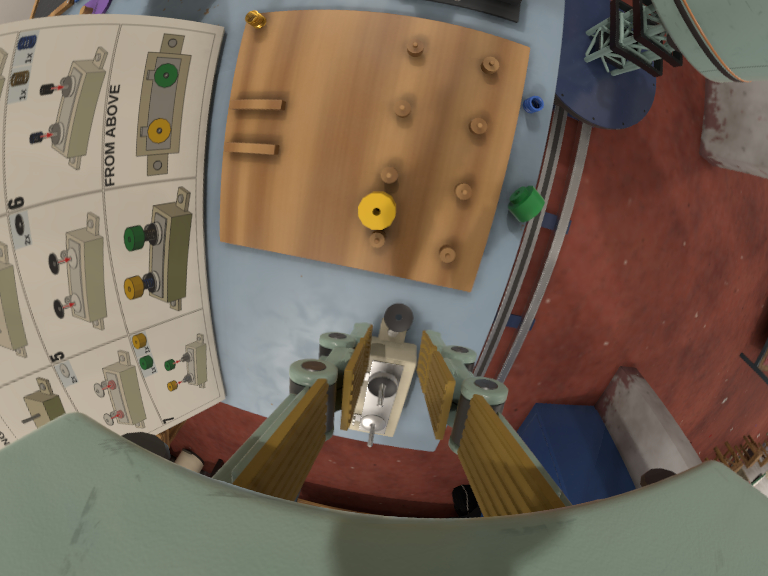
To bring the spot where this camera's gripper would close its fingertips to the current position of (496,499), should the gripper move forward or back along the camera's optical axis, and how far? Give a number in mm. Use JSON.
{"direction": "back", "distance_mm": 121}

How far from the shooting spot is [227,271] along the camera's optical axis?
0.268m

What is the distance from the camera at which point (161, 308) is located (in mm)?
234

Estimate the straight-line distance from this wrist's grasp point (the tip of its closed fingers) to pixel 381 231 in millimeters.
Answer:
97

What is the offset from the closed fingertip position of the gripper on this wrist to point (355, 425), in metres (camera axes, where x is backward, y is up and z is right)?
(-0.102, -0.100, -0.038)

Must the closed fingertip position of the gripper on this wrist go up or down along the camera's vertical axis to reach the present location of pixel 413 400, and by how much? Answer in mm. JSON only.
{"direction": "down", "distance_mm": 76}

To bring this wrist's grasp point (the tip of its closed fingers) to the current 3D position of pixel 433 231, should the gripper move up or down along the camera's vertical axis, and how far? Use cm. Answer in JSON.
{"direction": "up", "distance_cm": 9.0}

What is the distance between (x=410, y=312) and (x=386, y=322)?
0.023 metres

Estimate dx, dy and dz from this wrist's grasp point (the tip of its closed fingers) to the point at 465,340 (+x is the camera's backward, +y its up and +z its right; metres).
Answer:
(-0.080, -0.003, 0.070)

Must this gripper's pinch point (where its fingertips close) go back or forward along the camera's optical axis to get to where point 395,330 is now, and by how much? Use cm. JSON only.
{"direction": "forward", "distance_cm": 7.0}

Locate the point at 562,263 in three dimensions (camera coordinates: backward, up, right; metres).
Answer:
(-1.079, 0.100, 0.729)

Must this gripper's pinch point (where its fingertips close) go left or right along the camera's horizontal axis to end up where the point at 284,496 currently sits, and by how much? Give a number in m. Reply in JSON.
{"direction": "left", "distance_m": 0.037}

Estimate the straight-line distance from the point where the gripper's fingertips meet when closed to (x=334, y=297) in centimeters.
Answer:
9.8

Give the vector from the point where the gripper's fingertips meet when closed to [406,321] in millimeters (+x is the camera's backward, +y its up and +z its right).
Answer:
(-71, 17, 12)

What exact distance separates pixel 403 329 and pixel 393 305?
0.023 metres

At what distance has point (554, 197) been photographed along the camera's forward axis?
0.977 m

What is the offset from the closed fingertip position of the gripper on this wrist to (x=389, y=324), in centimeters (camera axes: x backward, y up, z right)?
(-7.1, 1.4, -0.3)

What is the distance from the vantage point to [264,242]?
0.244 meters

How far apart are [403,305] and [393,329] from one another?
0.023m

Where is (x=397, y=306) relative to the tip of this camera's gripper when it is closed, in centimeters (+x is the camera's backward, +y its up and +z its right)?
(-7.0, 3.0, 0.4)
